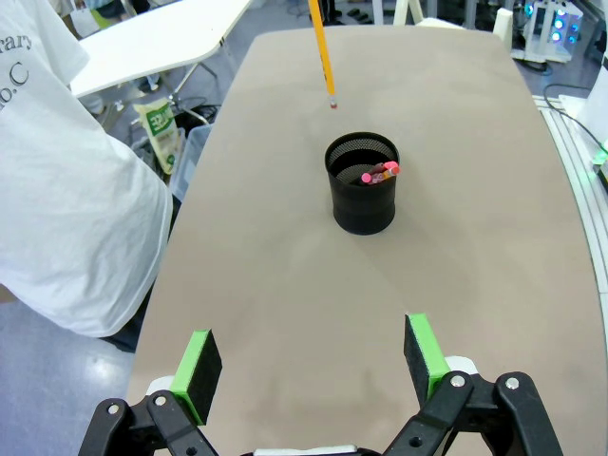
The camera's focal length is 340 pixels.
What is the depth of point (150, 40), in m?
0.925
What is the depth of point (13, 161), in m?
0.323
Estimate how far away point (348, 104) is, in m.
0.566
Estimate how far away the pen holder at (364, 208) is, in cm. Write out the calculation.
Real size ≈ 12.5 cm
Edges: (361, 132), (361, 234)
Apparent size = 234 − 132 = 102 px
Depth = focal length × real size / apparent size = 340 × 12.5 / 102 = 41.7 cm
